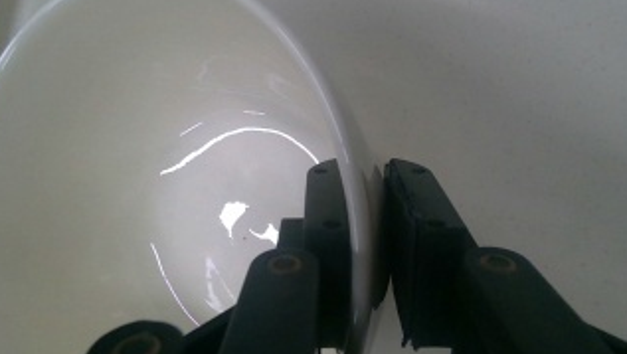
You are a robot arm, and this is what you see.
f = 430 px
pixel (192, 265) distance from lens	0.153 metres
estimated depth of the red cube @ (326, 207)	can't see any red cube
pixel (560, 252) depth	0.120 metres
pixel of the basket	not in this picture
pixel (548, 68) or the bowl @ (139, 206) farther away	the bowl @ (139, 206)
